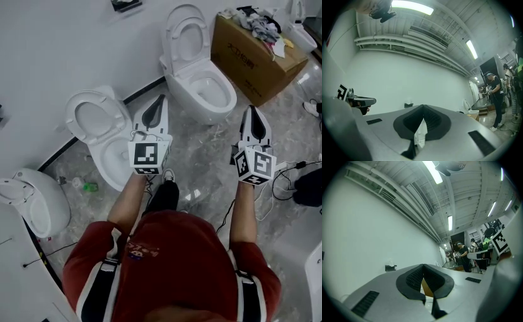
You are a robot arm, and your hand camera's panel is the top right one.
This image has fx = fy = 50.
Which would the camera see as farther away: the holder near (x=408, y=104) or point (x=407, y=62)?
Point (x=407, y=62)

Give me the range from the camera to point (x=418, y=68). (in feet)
5.1 ft

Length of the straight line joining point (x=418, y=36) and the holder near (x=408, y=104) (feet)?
6.2 ft

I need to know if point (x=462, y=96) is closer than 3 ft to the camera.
Nope

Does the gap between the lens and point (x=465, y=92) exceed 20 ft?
Nope

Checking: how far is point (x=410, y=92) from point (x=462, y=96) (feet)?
8.3 ft

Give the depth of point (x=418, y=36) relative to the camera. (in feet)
3.7 ft

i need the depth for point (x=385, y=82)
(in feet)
3.2 ft

